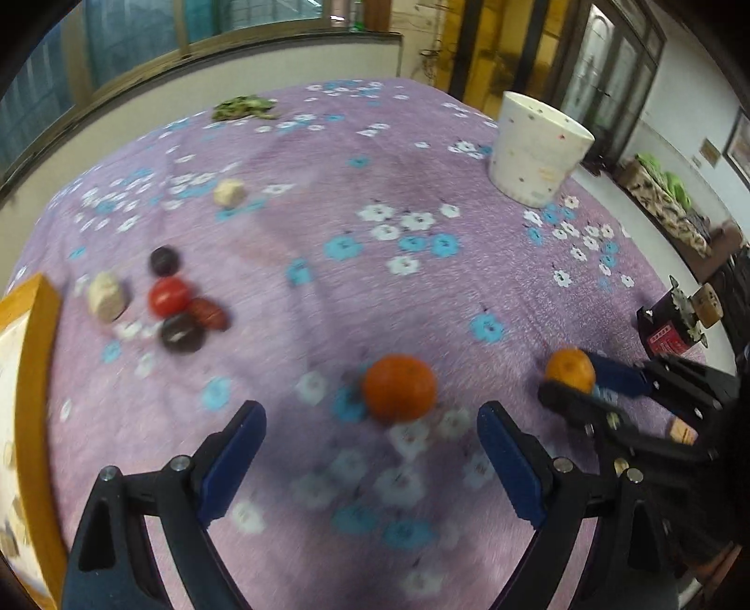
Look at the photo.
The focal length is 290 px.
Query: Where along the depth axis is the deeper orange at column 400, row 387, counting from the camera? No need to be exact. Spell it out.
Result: One hundred twenty-seven millimetres
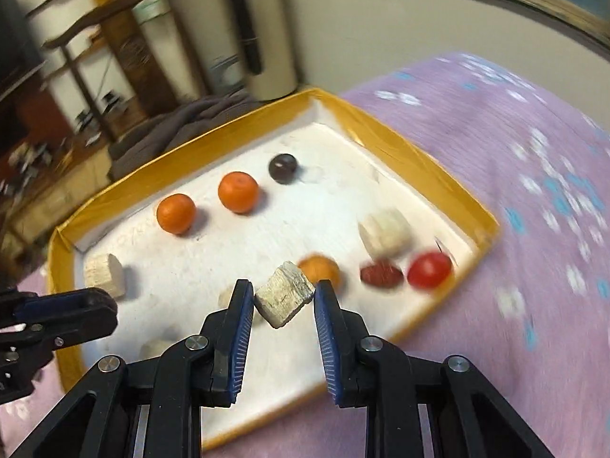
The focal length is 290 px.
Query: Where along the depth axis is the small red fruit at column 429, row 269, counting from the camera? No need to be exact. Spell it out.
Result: One hundred sixty-three millimetres
